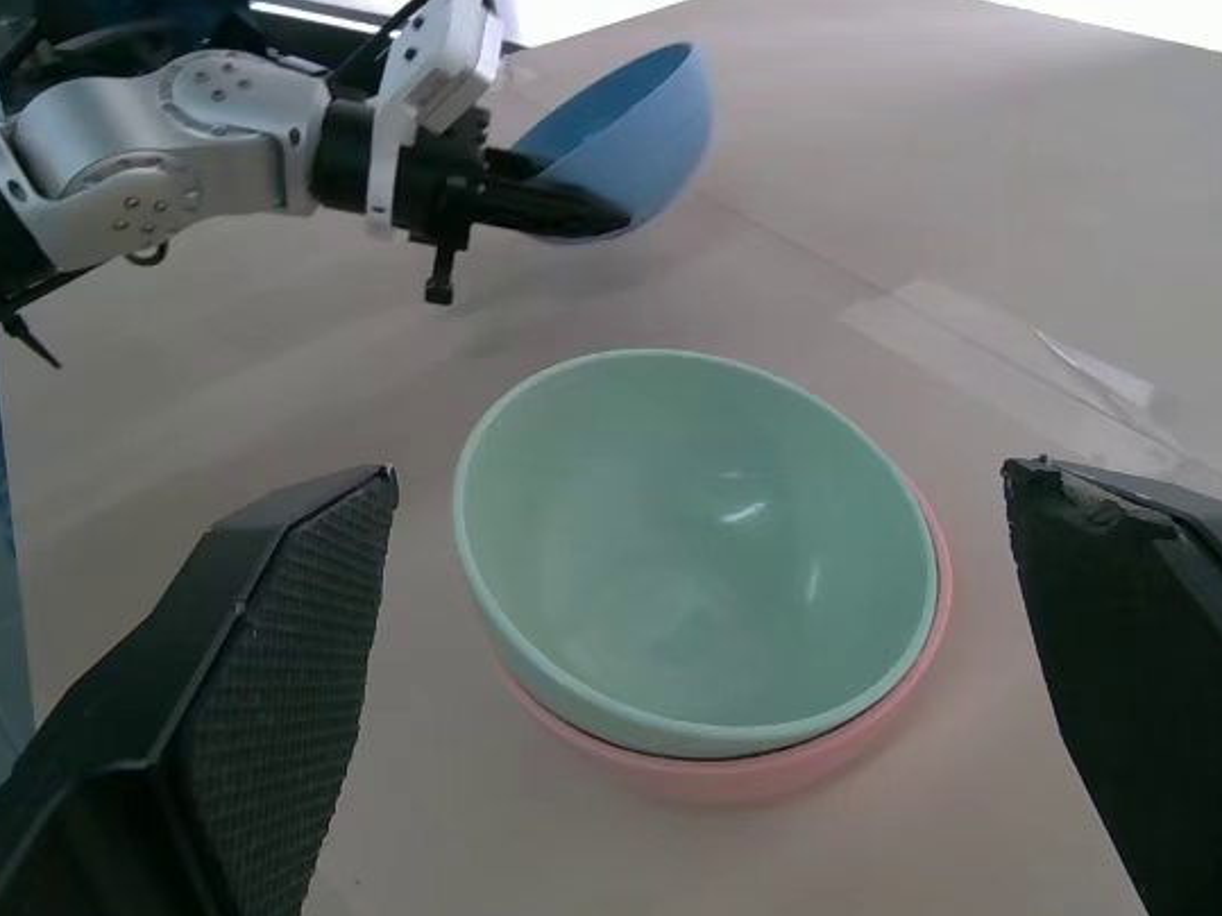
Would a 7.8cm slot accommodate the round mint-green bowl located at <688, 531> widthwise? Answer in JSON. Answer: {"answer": false}
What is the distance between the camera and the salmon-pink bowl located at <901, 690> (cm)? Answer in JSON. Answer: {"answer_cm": 22.2}
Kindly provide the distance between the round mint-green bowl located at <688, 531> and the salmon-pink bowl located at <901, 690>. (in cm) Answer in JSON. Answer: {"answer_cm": 8.8}
